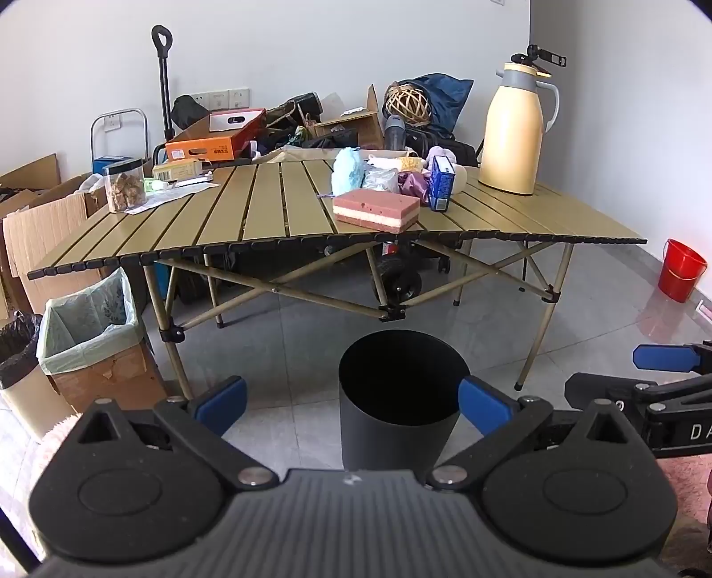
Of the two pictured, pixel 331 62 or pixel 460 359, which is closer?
pixel 460 359

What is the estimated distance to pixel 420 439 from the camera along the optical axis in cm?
44.9

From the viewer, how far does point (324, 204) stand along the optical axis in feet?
1.698

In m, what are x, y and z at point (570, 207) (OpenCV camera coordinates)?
(0.523, -0.217, 0.660)

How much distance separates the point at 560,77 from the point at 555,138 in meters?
0.593

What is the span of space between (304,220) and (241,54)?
1161 millimetres

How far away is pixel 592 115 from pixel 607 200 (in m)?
0.704

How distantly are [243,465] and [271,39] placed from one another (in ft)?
4.994

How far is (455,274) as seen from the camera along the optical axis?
1.385 m

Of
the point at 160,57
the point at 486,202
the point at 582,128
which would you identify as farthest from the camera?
the point at 582,128

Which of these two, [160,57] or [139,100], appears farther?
[139,100]

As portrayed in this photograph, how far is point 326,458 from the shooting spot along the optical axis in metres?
0.667

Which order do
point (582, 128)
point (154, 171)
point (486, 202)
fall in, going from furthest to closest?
point (582, 128) > point (154, 171) > point (486, 202)

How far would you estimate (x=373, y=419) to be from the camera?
0.440 metres

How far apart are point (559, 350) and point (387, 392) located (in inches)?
27.32

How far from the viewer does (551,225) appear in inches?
20.33

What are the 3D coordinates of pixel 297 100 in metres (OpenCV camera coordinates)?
(-0.219, -0.751, 1.099)

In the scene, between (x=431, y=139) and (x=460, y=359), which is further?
(x=431, y=139)

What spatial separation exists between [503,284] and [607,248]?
131.5 centimetres

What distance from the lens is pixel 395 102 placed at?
1.210m

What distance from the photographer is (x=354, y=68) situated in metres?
1.193

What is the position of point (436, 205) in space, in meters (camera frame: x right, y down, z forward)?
(0.129, -0.144, 0.497)

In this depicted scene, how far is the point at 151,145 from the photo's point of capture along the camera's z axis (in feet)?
3.742
